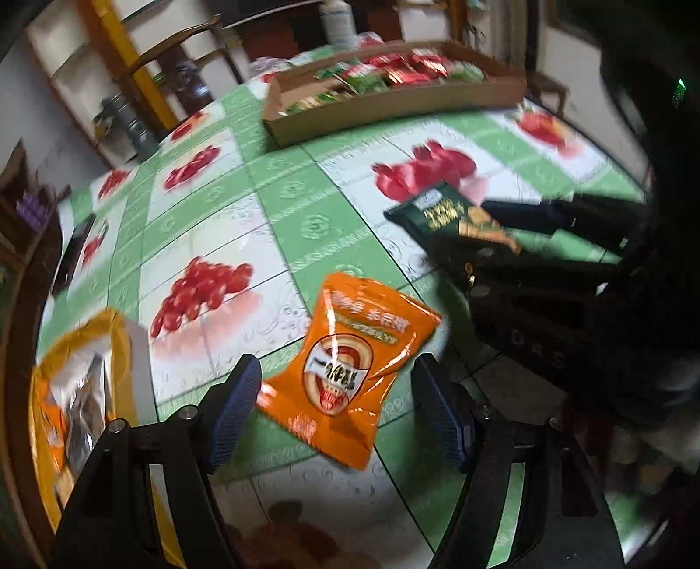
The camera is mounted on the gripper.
| the spot at pixel (302,71) minus the spot at pixel (165,277) depth (cm) | 12.2 |
| range to the spot at pixel (318,430) (cm) | 11.4 |
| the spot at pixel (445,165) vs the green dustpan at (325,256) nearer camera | Not in frame. |
| orange snack packet position in the image | (350,372) |
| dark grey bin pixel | No dark grey bin in this image. |
